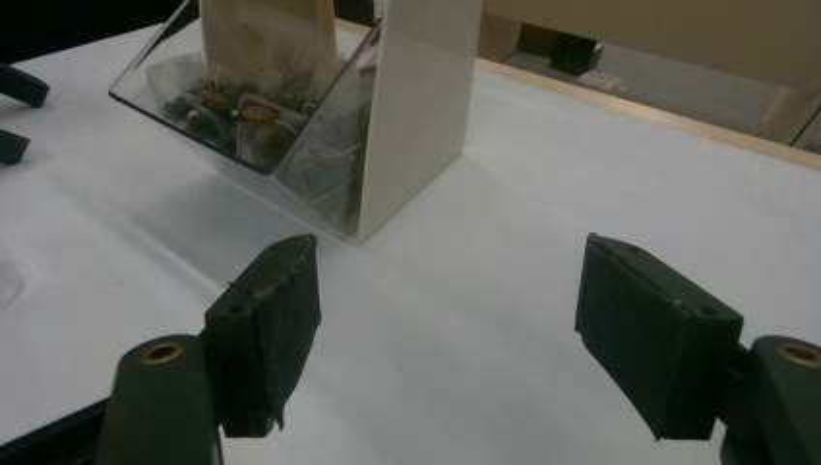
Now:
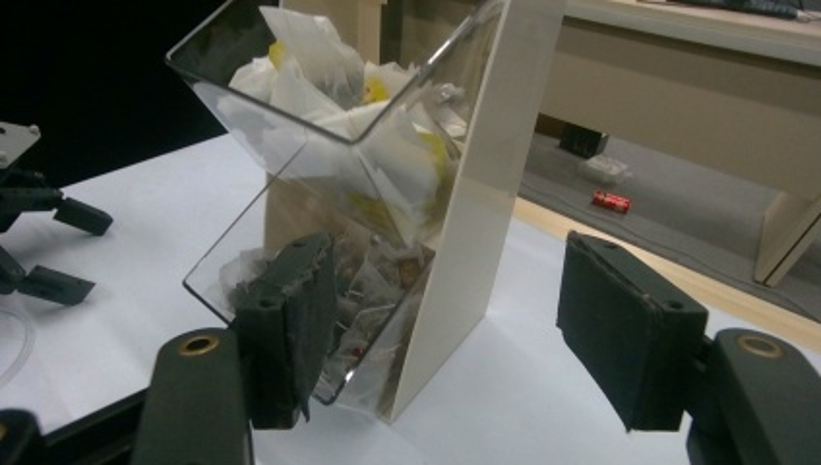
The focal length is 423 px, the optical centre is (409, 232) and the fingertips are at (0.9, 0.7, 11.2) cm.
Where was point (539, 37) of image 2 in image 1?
out of view
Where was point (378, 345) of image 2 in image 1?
[326, 142]
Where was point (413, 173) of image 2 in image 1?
out of view
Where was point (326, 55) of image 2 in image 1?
out of view
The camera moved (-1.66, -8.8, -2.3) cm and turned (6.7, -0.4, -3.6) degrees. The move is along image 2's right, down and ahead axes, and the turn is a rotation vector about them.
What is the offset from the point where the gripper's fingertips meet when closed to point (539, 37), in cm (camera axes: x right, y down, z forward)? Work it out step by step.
Match in image 1: out of view, so can't triangulate
Depth by eye ≈ 20.2 cm
Right of the camera = (x - centre x) * depth / focal length = (539 - 409) * 20.2 / 423 = 6.2 cm
Down from the camera = (y - centre y) * depth / focal length = (37 - 232) * 20.2 / 423 = -9.3 cm
From the fingertips = (right, down, depth) - fingertips = (6.2, -9.3, 20.2) - (0.9, 0.7, 11.2) = (5.3, -10.0, 9.0) cm
Is that point where the fingertips would close? no
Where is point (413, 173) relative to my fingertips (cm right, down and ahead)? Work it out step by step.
Match in image 1: out of view, so can't triangulate
Depth by eye ≈ 18.9 cm
Right of the camera = (x - centre x) * depth / focal length = (413 - 409) * 18.9 / 423 = 0.2 cm
Down from the camera = (y - centre y) * depth / focal length = (173 - 232) * 18.9 / 423 = -2.6 cm
From the fingertips = (right, down, depth) - fingertips = (0.2, -2.6, 18.9) - (0.9, 0.7, 11.2) = (-0.7, -3.3, 7.7) cm
Is that point where the fingertips would close? no
